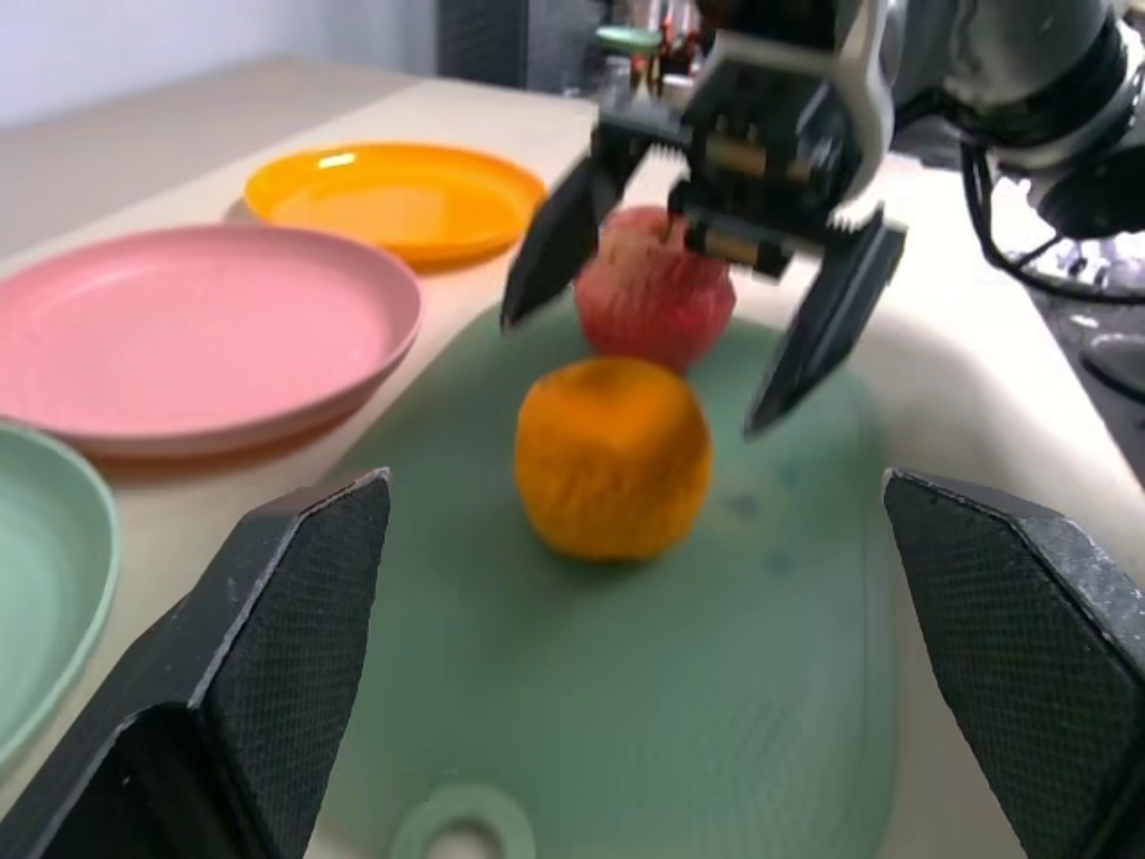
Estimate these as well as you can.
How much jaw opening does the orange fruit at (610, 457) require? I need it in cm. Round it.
Approx. 6 centimeters
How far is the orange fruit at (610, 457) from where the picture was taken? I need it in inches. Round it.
Approx. 8 inches
